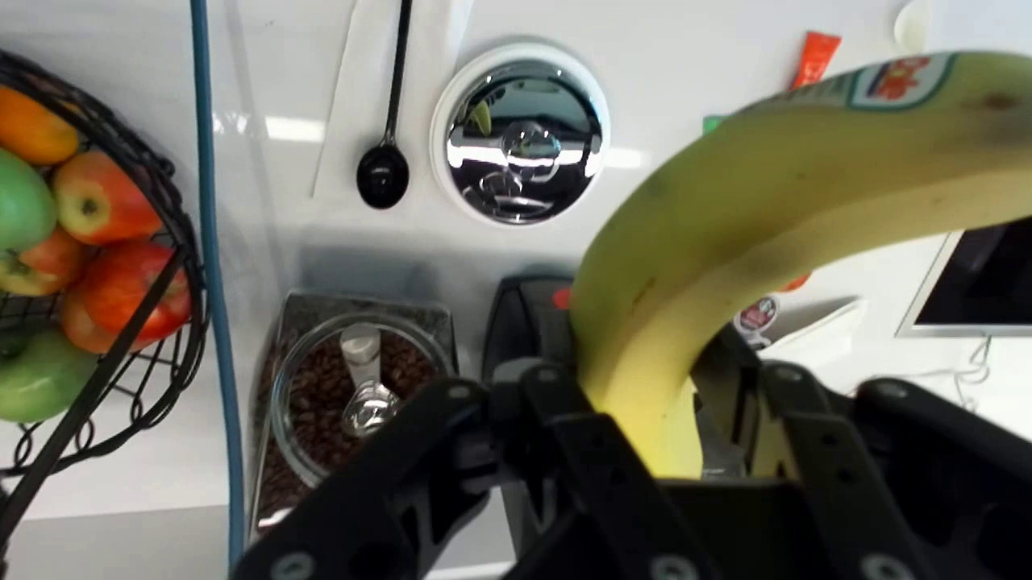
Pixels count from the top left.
Sweeping the gripper from the image's right edge toward its left edge, which object does it meet first, the banana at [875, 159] or the shiny round lid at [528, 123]? Return JSON. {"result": "the banana"}
If the arm drove the camera straight at either of the banana or the shiny round lid at the same speed, which would leave more time to stop before impact? Return JSON. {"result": "the shiny round lid"}
Suppose the robot picks up the banana, then the shiny round lid. Which way does its hand move between the picks, right or left? Return JSON. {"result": "left"}
With two side-by-side cameras at this spot, which would have the smaller pixel offset between views: the banana or the shiny round lid? Return JSON. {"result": "the shiny round lid"}
